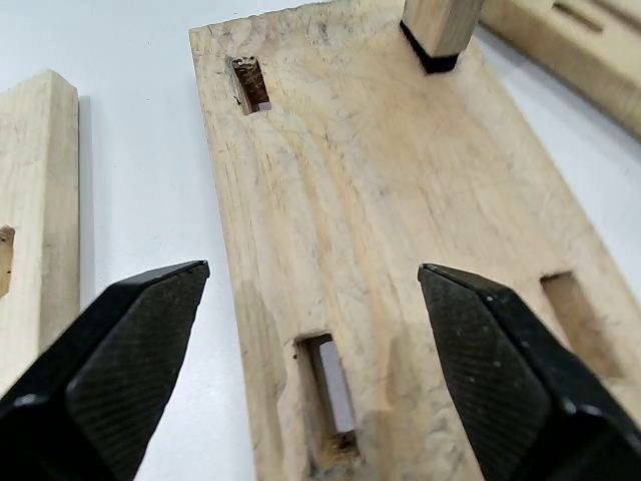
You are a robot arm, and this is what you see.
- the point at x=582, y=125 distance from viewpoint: 17.2 centimeters
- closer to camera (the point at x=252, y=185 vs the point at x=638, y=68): the point at x=252, y=185
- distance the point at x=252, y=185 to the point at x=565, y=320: 13.7 centimeters
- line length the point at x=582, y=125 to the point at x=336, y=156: 14.9 centimeters
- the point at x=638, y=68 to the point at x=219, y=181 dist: 22.8 centimeters
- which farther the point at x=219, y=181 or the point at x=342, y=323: the point at x=219, y=181
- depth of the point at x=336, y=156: 13.8 centimeters
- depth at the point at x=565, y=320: 11.8 centimeters
